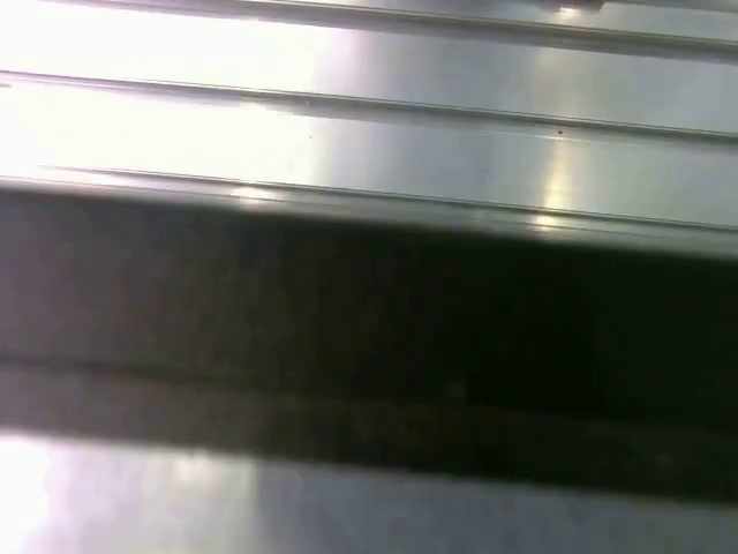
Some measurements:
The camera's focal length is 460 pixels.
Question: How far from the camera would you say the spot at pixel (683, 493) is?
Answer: 17.4cm.

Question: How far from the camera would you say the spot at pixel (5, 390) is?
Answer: 17.8cm.

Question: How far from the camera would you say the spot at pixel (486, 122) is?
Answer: 19.9cm.

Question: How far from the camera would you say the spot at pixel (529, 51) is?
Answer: 19.9cm.

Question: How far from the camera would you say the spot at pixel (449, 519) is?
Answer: 17.2cm.

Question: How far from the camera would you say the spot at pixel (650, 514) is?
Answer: 17.3cm.

